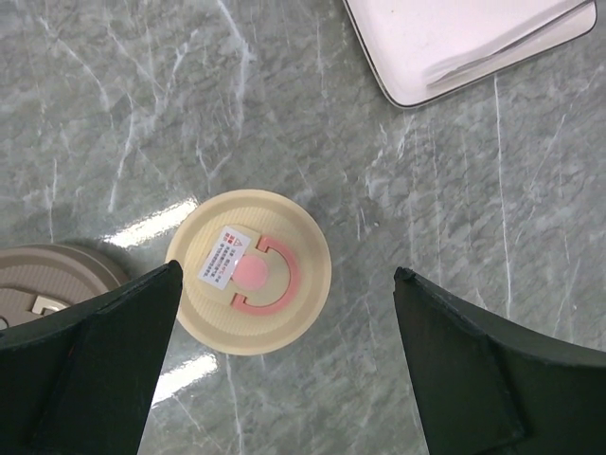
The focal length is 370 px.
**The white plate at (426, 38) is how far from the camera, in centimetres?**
I'd estimate 35 centimetres.

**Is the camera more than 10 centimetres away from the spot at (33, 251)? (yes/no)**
Yes.

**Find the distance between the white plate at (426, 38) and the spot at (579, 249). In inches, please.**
approx 11 inches

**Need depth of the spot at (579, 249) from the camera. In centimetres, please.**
Roughly 40 centimetres from the viewpoint.

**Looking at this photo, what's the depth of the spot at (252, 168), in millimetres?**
Close to 322 millimetres.

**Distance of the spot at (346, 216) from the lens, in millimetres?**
Looks like 340 millimetres.

